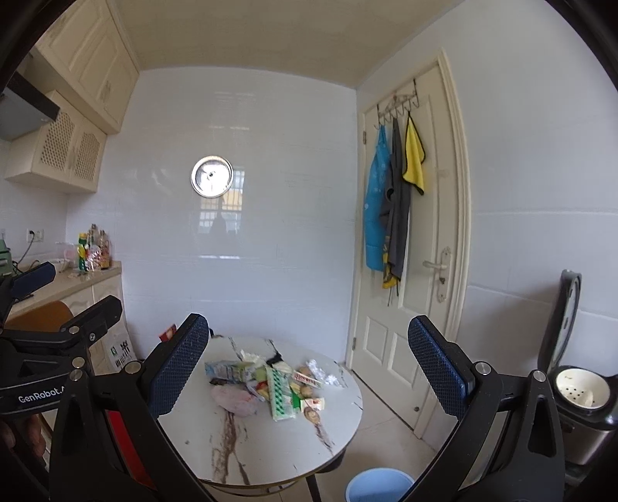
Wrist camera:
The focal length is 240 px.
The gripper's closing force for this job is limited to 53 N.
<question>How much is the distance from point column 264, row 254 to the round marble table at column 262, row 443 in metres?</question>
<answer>1.358</answer>
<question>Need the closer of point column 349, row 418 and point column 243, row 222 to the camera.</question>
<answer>point column 349, row 418</answer>
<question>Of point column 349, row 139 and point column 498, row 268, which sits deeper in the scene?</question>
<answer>point column 349, row 139</answer>
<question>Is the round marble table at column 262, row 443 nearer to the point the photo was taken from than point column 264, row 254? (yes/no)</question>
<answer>yes</answer>
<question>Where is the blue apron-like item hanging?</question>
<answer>On hooks on the door</answer>
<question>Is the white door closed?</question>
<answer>Yes, it is closed.</answer>
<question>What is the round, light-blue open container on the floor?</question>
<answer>Bucket</answer>
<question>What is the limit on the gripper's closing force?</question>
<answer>53 N</answer>
